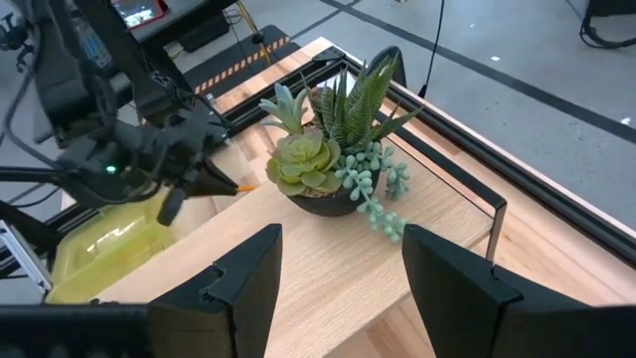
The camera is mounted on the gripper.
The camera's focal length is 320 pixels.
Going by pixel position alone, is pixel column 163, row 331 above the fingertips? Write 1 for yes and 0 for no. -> 0.
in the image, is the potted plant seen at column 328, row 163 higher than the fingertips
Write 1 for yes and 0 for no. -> 1.
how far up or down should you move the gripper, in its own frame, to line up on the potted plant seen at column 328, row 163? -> It's 25 mm down.
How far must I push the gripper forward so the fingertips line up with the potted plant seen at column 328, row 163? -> Estimated 161 mm.
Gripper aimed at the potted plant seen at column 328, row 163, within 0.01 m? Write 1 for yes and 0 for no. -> 0
